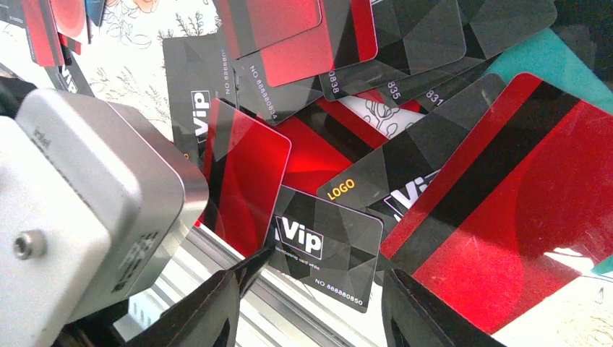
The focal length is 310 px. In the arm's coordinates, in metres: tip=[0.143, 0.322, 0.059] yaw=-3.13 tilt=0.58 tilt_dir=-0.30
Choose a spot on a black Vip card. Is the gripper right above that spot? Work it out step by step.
Black Vip card: at (324, 236)
Spot straight below the gripper: (376, 227)
Offset right in the picture ≈ -0.026 m
Offset up in the picture ≈ -0.011 m
Picture right, in the arm's axes = (cos(yaw), sin(yaw)) = (cos(-3.13), sin(-3.13)) = (-1.000, -0.012)
Picture up, in the arm's axes = (-sin(yaw), cos(yaw)) = (0.012, -1.000)
Move = offset right × picture right + offset up × picture up = -0.026 × (-1.000, -0.012) + (-0.011) × (0.012, -1.000) = (0.026, 0.011) m
New position = tip + move = (0.143, 0.322) + (0.026, 0.011) = (0.169, 0.333) m
Length of the move = √(0.026² + 0.011²) = 0.028 m
Lined up (within 0.02 m)? 0.028 ≥ 0.02, so no
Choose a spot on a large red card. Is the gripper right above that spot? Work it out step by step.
Large red card: at (514, 205)
Spot straight below the gripper: (376, 227)
Offset right in the picture ≈ 0.048 m
Offset up in the picture ≈ 0.019 m
Picture right, in the arm's axes = (cos(yaw), sin(yaw)) = (cos(-3.13), sin(-3.13)) = (-1.000, -0.012)
Picture up, in the arm's axes = (-sin(yaw), cos(yaw)) = (0.012, -1.000)
Move = offset right × picture right + offset up × picture up = 0.048 × (-1.000, -0.012) + 0.019 × (0.012, -1.000) = (-0.048, -0.020) m
New position = tip + move = (0.143, 0.322) + (-0.048, -0.020) = (0.095, 0.302) m
Length of the move = √((-0.048)² + (-0.020)²) = 0.052 m
Lined up (within 0.02 m)? 0.052 ≥ 0.02, so no
